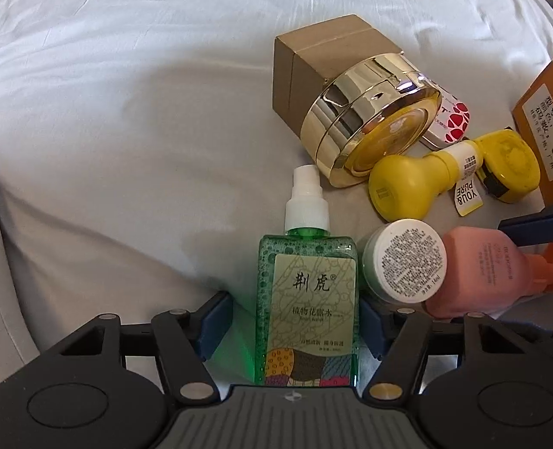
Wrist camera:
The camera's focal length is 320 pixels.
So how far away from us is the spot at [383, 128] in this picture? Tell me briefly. Looks like 134 millimeters.
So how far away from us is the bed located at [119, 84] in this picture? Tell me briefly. Looks like 200 millimeters.
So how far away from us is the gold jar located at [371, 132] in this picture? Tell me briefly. Looks like 133 millimeters.
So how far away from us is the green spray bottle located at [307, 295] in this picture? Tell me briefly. Looks like 137 millimeters.
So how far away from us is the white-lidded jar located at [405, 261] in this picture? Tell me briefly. Looks like 138 millimeters.
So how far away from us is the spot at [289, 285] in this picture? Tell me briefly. Looks like 138 millimeters.
